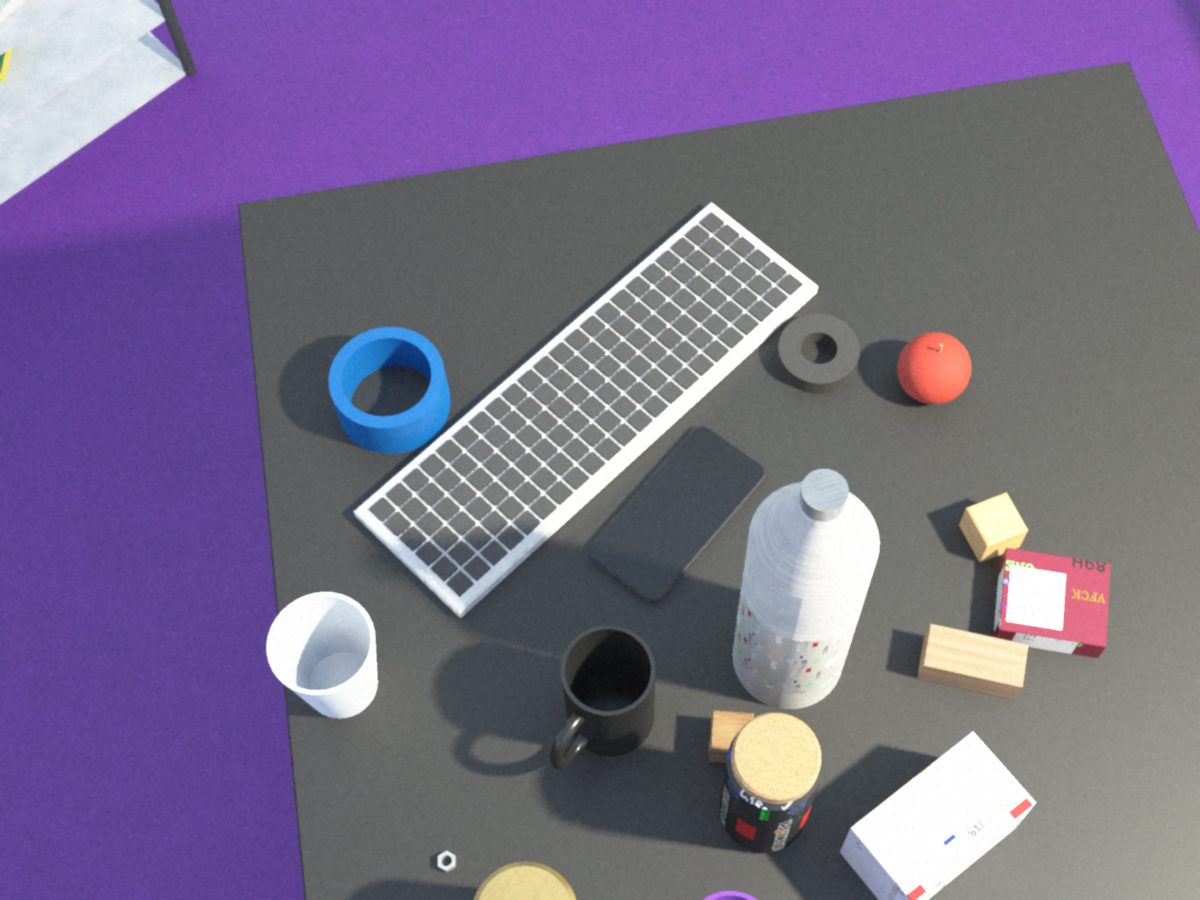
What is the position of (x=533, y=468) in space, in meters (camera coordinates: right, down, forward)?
(-0.056, 0.016, 1.388)

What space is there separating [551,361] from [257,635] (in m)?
1.00

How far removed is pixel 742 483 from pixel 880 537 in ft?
0.40

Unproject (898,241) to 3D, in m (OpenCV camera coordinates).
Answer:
(0.271, -0.189, 1.502)

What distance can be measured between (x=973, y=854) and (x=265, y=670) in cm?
128.9

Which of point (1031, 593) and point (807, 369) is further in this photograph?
point (807, 369)

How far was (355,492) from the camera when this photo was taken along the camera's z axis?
1401 millimetres

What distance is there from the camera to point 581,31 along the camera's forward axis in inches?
107.93

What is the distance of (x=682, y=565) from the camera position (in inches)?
53.34

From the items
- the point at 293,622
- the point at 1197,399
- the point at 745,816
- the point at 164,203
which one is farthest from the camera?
the point at 164,203

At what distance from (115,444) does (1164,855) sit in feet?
5.43

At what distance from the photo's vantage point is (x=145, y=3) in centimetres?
261.4

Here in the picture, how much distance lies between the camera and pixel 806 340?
4.741ft

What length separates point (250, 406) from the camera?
7.998 ft

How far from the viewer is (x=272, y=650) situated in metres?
1.24

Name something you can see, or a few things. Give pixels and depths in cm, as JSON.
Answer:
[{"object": "keyboard", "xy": [583, 408], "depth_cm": 141.3}, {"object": "cup", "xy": [326, 653], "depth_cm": 132.7}]

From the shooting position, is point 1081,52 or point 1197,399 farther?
point 1081,52

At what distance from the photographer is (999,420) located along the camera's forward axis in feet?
4.65
